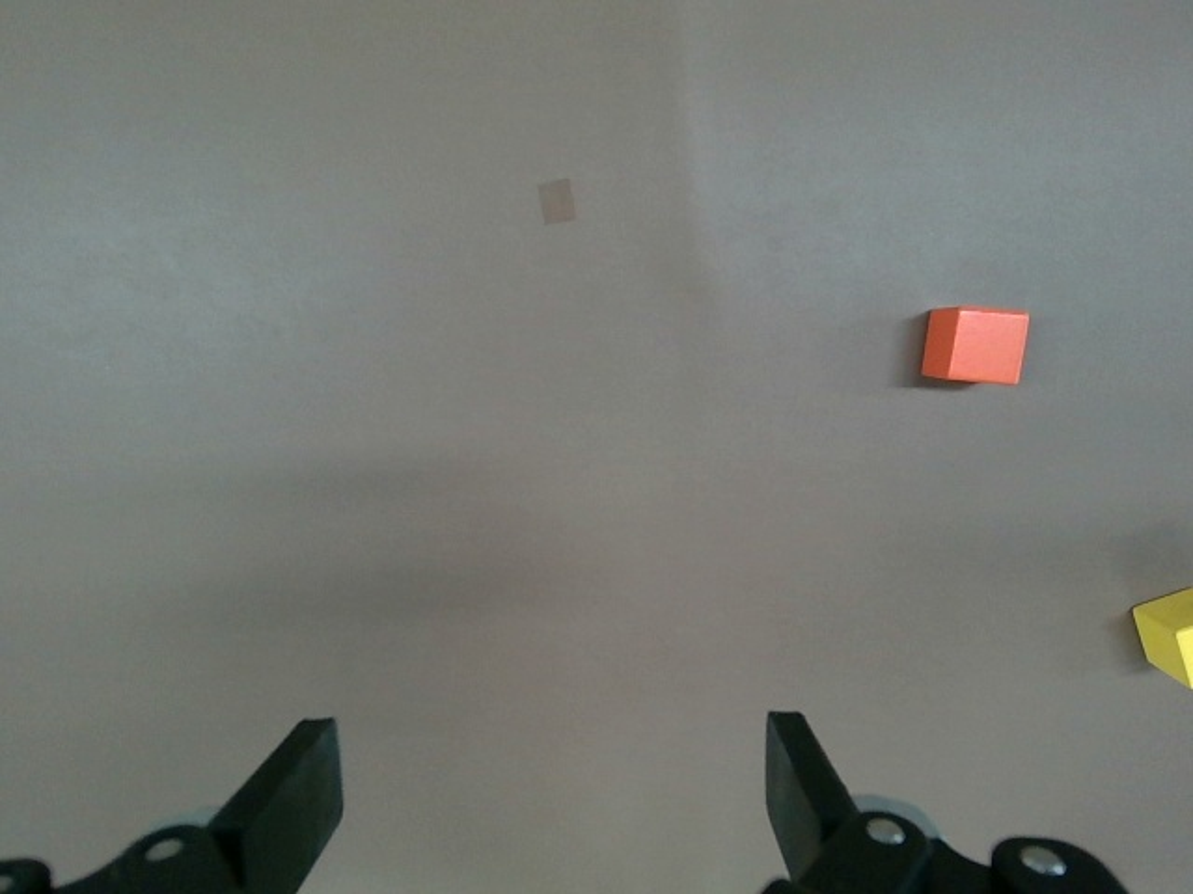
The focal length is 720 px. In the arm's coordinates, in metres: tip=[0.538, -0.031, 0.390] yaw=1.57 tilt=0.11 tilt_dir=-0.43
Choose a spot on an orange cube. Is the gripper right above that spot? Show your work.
Orange cube: at (975, 343)
Going straight down, the gripper lands at: (611, 442)
Offset right in the image ≈ 0.248 m
Offset up in the image ≈ 0.072 m
Image right, in the arm's axes = (cos(yaw), sin(yaw)) = (cos(1.57), sin(1.57)) = (0.001, 1.000)
Image up, in the arm's axes = (-sin(yaw), cos(yaw)) = (-1.000, 0.001)
Move = offset right * image right + offset up * image up = 0.248 * (0.001, 1.000) + 0.072 * (-1.000, 0.001) = (-0.072, 0.248) m
New position = tip + move = (0.538, -0.031) + (-0.072, 0.248) = (0.466, 0.217) m
Distance to move = sqrt((-0.072)^2 + 0.248^2) = 0.258 m
Lined up (within 0.02 m)? 0.258 >= 0.02, so no
